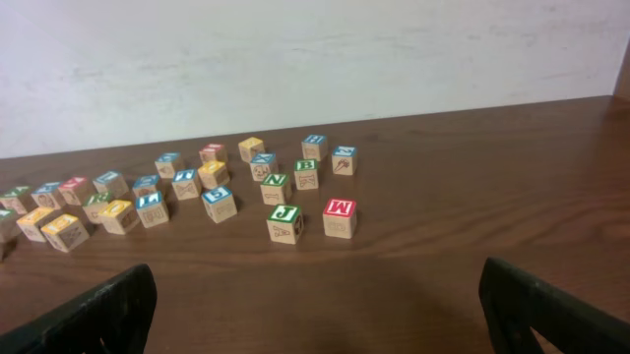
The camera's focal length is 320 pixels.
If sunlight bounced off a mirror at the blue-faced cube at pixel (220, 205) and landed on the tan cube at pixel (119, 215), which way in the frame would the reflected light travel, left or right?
Left
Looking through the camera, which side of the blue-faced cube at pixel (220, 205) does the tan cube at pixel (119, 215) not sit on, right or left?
Right
